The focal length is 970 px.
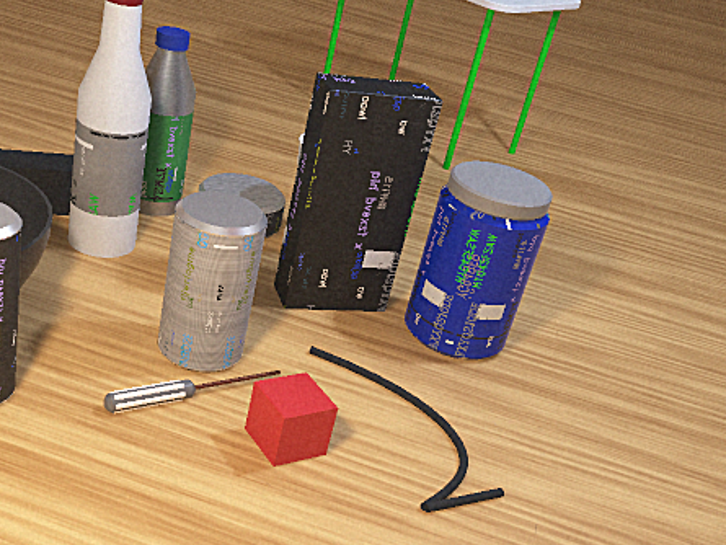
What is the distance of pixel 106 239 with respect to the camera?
2.712 ft

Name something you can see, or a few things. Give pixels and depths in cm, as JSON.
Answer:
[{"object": "jar", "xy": [477, 258], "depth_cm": 76.9}]

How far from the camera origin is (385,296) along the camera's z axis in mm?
851

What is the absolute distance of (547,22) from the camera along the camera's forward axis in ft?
6.808

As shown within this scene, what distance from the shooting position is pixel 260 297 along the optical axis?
833 millimetres

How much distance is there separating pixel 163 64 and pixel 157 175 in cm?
10.3

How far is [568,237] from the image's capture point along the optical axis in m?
1.097

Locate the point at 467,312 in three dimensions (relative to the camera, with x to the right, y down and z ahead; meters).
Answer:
(0.083, 0.032, 0.791)

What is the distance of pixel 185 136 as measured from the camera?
902mm

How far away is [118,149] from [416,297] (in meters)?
0.276

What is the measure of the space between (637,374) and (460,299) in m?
0.187

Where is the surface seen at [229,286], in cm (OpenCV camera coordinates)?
(-9.4, 1.0, 68.2)

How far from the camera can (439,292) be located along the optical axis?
0.794m

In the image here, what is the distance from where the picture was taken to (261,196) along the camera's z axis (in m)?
0.932

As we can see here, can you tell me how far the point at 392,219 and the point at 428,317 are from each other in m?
0.086
